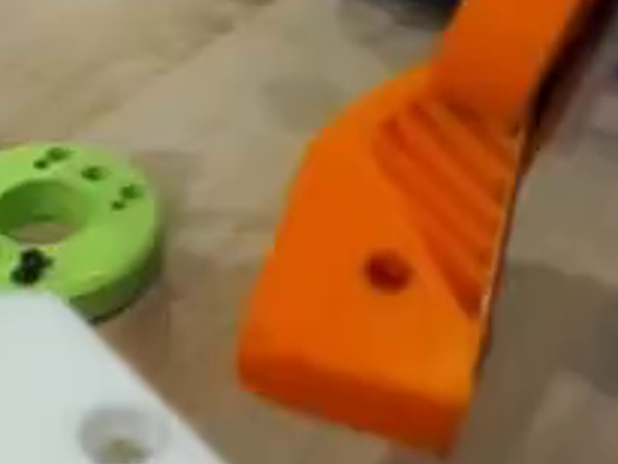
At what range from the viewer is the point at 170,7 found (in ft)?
1.85

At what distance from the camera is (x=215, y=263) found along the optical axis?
16.62 inches

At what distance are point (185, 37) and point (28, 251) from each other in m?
0.20

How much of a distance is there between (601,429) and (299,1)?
0.30 m

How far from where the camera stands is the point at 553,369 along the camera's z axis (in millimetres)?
395

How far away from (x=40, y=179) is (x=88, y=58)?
12.3 centimetres

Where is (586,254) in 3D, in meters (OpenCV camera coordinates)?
(0.110, 0.009, 0.444)

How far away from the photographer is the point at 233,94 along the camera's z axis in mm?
509

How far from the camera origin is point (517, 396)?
0.38 m

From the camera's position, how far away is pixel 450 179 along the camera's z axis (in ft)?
0.56

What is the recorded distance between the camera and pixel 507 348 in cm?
40.1

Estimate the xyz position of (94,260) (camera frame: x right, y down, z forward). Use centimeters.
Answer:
(-7.6, 1.0, 38.6)

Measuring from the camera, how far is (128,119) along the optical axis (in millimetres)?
488

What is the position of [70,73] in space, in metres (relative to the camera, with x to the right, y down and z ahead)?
(-0.113, -0.075, 0.511)

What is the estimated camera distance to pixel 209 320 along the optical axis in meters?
0.40
